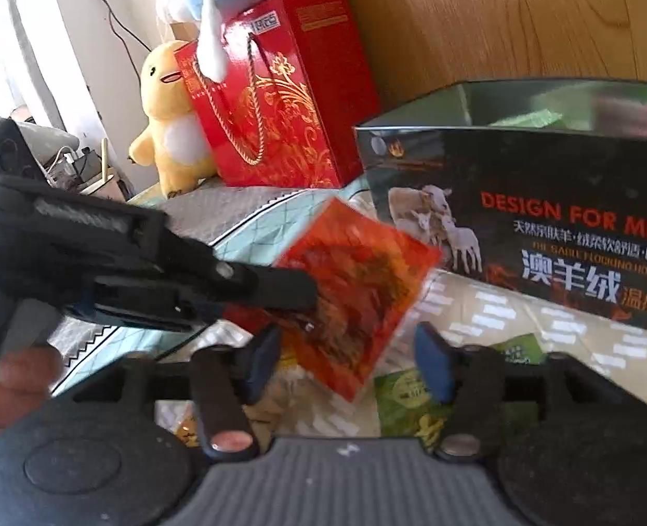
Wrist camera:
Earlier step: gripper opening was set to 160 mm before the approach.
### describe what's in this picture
A wrist or hand-held gripper camera view shows a red packet by a black gripper, with a green packet, a dark box with Chinese text, a red gift bag and a yellow plush toy around it.

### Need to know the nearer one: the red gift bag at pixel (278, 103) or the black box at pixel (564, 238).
black box

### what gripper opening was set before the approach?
160 mm

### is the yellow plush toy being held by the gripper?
No, the plush toy is sitting in the background.

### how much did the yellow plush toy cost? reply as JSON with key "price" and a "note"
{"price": null, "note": "can't tell the price from the photo"}

